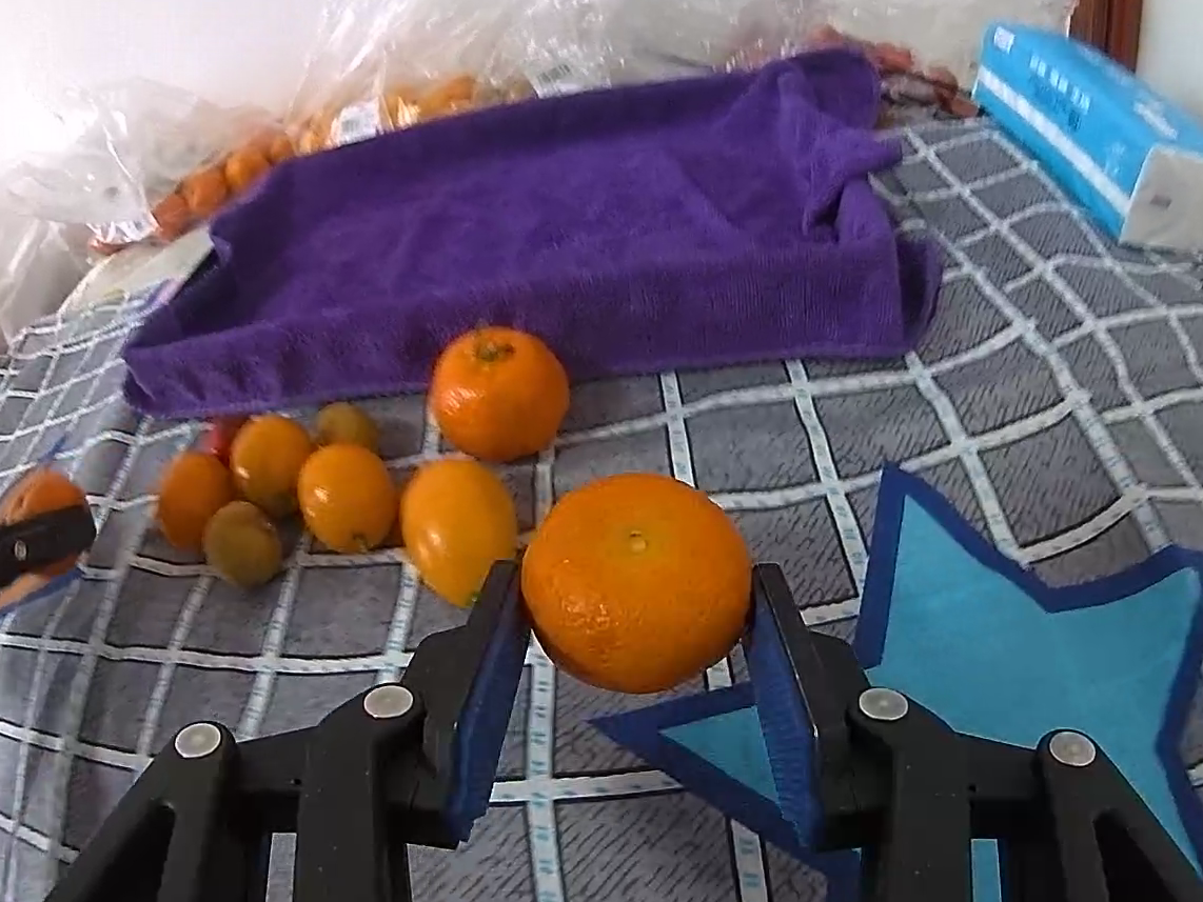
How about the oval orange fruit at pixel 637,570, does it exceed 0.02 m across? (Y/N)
Y
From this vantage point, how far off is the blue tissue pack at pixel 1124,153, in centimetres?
20.8 cm
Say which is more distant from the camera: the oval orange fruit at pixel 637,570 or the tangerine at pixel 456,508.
The tangerine
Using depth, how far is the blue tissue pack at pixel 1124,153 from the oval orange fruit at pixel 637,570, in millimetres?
278 mm
